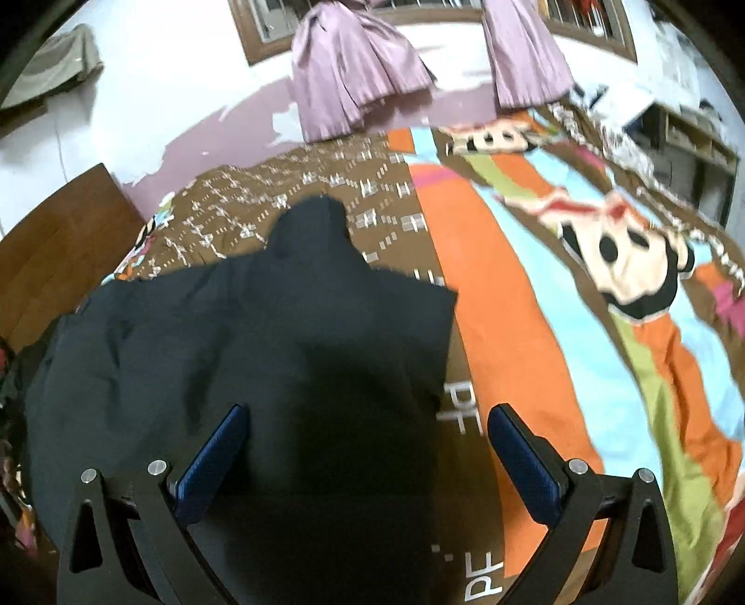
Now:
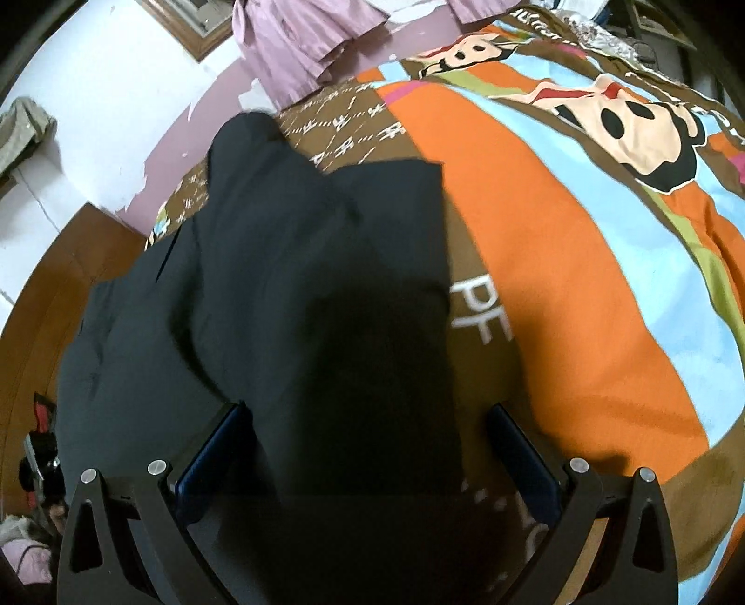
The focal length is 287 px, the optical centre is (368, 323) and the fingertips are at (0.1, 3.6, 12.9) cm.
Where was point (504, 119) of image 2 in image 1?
[513, 238]
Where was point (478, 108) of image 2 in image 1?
[493, 219]
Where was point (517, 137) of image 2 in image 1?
[520, 261]
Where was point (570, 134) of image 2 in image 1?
[564, 261]
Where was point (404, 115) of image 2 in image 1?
[429, 208]
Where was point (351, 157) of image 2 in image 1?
[373, 235]
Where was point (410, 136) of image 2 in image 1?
[431, 236]
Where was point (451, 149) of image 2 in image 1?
[464, 261]
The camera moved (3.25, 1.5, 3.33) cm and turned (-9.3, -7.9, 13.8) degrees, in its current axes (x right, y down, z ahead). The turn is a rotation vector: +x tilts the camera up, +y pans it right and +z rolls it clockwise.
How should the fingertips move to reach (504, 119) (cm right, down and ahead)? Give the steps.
Match in image 1: (513, 238)
Lens distortion: too large to triangulate
Depth ≈ 17.2 cm
Right of the camera ≈ 11.2 cm
Down from the camera ≈ -16.8 cm
Offset = (right, down, depth) - fingertips = (11.2, -16.8, 17.2) - (0.1, 3.6, 12.9) = (11.1, -20.4, 4.3) cm
Between the fingers? no
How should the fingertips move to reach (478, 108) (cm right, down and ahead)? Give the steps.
Match in image 1: (493, 219)
Lens distortion: too large to triangulate
Depth ≈ 18.7 cm
Right of the camera ≈ 9.8 cm
Down from the camera ≈ -19.1 cm
Offset = (right, down, depth) - fingertips = (9.8, -19.1, 18.7) - (0.1, 3.6, 12.9) = (9.7, -22.7, 5.8) cm
Between the fingers? no
